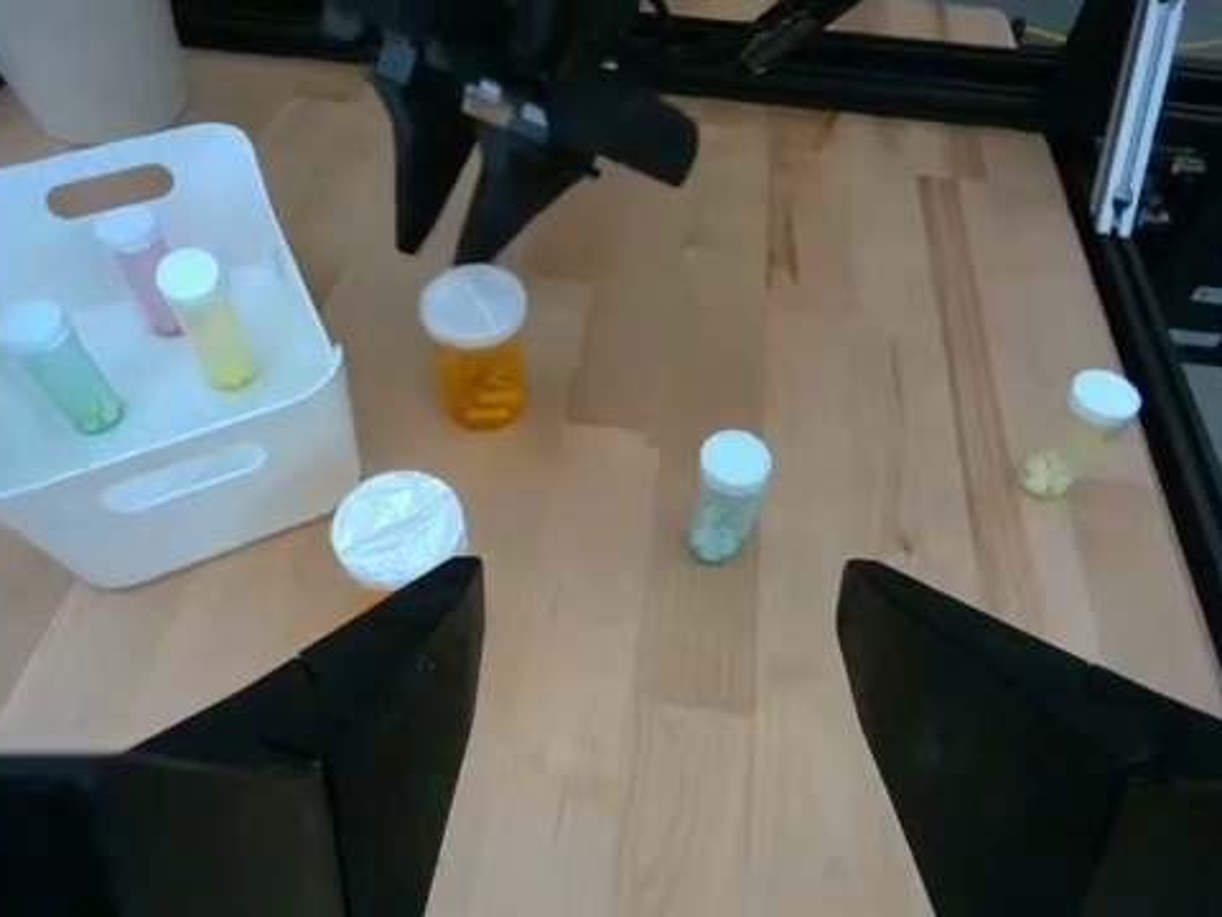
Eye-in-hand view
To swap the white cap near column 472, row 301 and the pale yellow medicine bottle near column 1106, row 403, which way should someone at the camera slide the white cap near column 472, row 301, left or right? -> right
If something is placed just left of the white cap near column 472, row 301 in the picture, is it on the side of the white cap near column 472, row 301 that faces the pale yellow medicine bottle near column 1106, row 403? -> no
